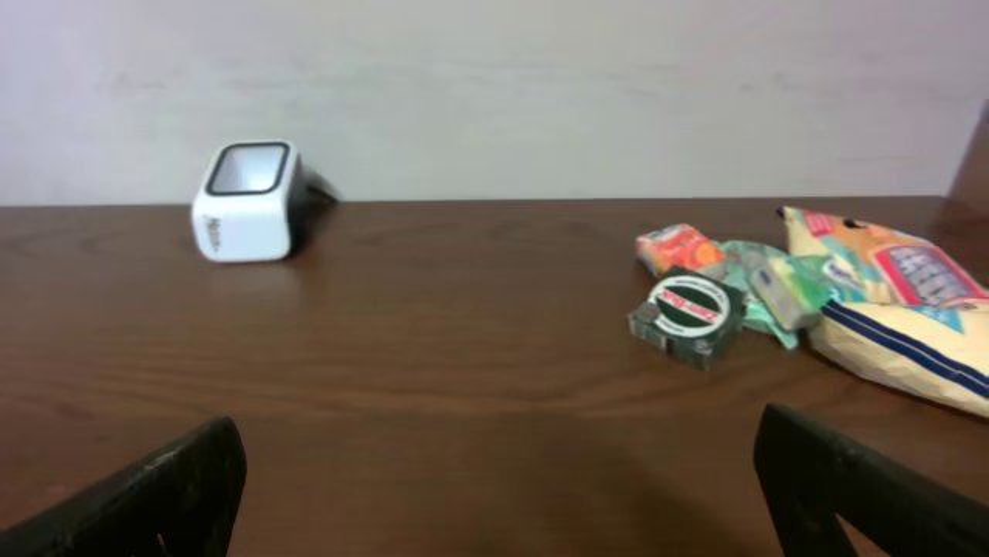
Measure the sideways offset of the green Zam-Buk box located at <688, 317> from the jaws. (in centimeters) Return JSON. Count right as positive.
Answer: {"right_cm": 14.1}
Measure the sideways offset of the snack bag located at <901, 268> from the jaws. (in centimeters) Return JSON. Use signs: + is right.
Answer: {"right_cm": 31.9}
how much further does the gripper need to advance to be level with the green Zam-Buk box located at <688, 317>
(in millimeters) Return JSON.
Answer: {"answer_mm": 245}
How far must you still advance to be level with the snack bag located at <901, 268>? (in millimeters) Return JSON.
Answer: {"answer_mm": 285}
